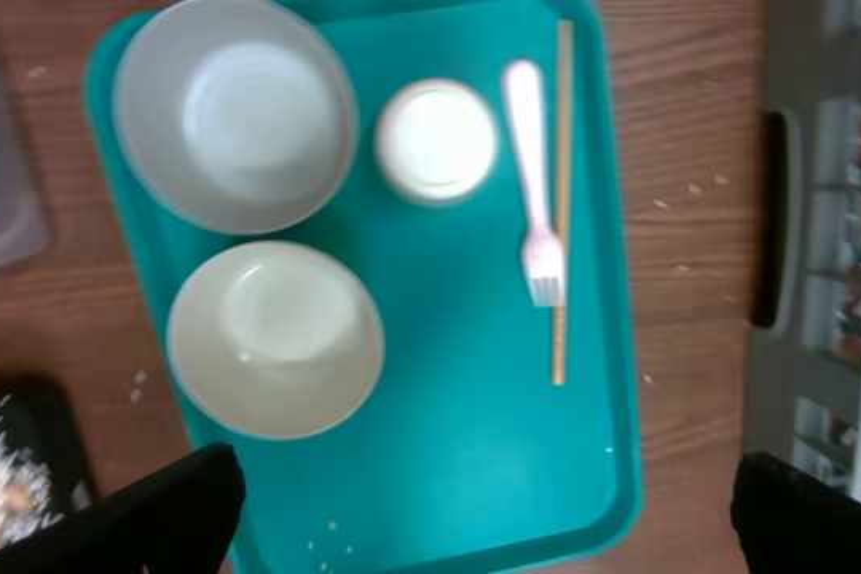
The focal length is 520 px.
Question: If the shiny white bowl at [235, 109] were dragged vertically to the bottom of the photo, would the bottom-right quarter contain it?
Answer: no

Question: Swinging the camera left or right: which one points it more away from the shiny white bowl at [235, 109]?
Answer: right

